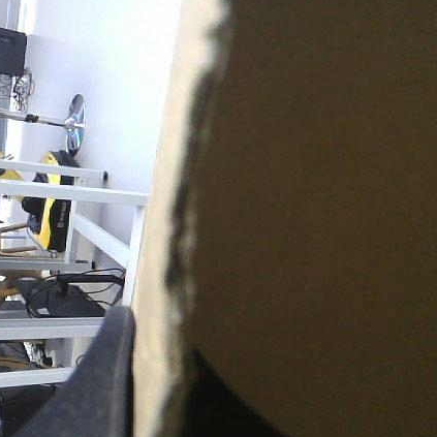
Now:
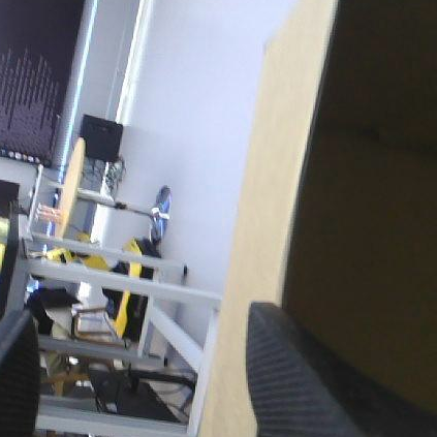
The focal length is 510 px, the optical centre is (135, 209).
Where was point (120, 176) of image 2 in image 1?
[29, 90]
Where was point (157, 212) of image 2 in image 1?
[72, 122]
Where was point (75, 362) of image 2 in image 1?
[2, 278]
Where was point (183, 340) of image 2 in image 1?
[109, 241]
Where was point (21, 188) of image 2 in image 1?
out of view
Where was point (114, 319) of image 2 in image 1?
[37, 233]
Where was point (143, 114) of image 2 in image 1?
[48, 21]
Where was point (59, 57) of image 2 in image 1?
out of view
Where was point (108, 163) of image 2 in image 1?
[15, 78]
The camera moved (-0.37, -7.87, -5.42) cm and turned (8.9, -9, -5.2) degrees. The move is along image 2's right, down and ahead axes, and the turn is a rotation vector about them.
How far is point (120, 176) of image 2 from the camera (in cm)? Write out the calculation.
In image 1: (29, 90)
Lens distortion: small
Corrected for the turn = (29, 90) rotated by (-8.9, 9, 5.2) degrees = (119, 168)
Shift in y = 168 − 176 = -8 px, too small to triangulate
Depth ≈ 498.3 cm
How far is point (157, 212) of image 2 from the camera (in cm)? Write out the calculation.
In image 1: (72, 122)
Lens distortion: small
Corrected for the turn = (72, 122) rotated by (-8.9, 9, 5.2) degrees = (157, 201)
Shift in y = 201 − 212 = -11 px
Pixels from centre = 201 − 209 = -8 px
Depth = (focal length × move down − pixels from centre × move ahead) ÷ shift = (510 × (-7.87) − (-8) × (-5.42)) ÷ (-11) = (-4013.7 − 43.36) ÷ (-11) = -4057.06 ÷ (-11) = 368.8 cm
